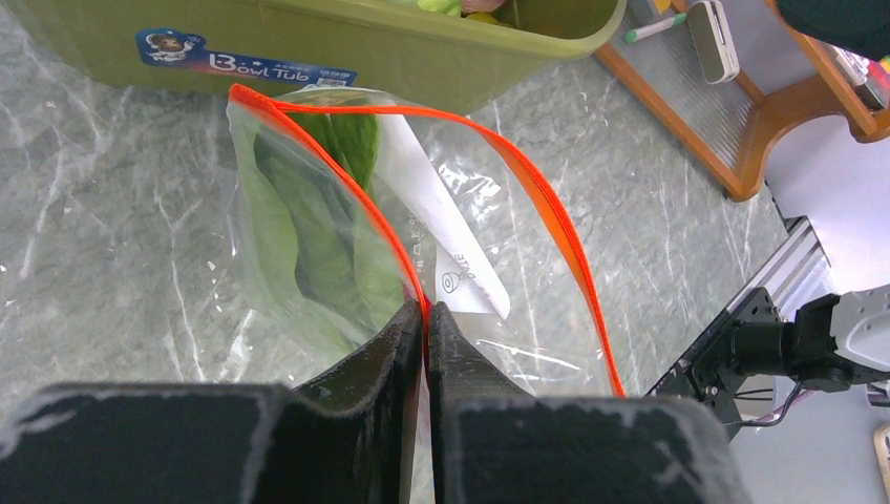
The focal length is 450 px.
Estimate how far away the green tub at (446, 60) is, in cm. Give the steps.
Real size: about 31.6 cm
Edges: (61, 56), (580, 56)
Apparent size = 580 - 61 = 519 px
Distance = focal length * real size / apparent size = 450 * 31.6 / 519 = 27.4 cm
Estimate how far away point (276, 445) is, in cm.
3.2
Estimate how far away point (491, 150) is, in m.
0.443
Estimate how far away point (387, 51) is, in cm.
26.5
